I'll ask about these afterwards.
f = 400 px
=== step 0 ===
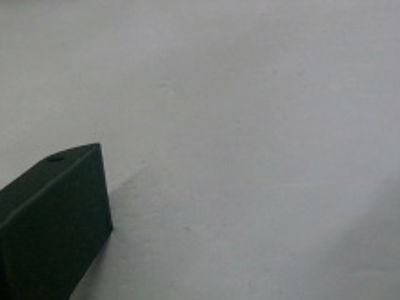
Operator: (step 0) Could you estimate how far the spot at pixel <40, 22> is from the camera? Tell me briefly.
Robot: The depth of the spot at pixel <40, 22> is 13.8 cm.
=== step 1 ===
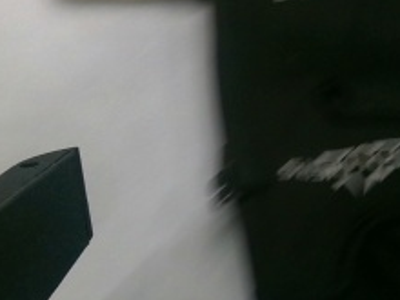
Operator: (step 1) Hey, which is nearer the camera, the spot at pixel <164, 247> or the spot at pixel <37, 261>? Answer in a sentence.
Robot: The spot at pixel <164, 247> and the spot at pixel <37, 261> differ in depth, and the closer of them is the spot at pixel <37, 261>.
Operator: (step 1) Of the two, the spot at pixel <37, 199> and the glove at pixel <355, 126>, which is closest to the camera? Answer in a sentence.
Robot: Comparing the spot at pixel <37, 199> with the glove at pixel <355, 126>, the nearer to the camera is the spot at pixel <37, 199>.
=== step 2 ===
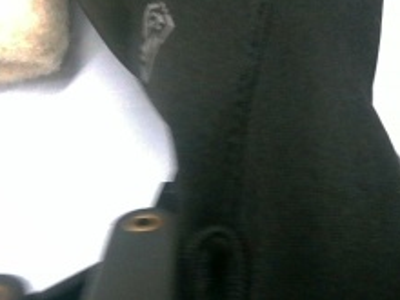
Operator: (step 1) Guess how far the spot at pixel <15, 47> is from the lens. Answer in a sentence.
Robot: The camera depth at the spot at pixel <15, 47> is 18.1 cm.
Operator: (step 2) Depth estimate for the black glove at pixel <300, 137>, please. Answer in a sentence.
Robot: The depth of the black glove at pixel <300, 137> is 7.4 cm.
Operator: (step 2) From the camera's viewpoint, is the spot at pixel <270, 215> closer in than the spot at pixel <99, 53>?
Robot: yes
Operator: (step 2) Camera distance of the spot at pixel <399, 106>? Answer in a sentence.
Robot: The camera sees the spot at pixel <399, 106> at a depth of 11.9 cm.
